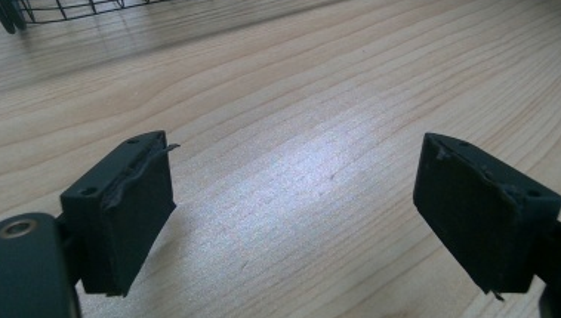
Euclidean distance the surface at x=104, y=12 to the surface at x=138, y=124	7.6cm.
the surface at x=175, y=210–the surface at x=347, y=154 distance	7.5cm.
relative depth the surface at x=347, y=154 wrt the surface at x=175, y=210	2.5cm.
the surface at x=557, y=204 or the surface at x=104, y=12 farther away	The surface at x=104, y=12.
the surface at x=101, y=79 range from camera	14.2cm.
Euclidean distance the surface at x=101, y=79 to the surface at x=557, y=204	16.3cm.
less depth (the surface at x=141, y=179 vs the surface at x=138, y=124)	The surface at x=141, y=179.
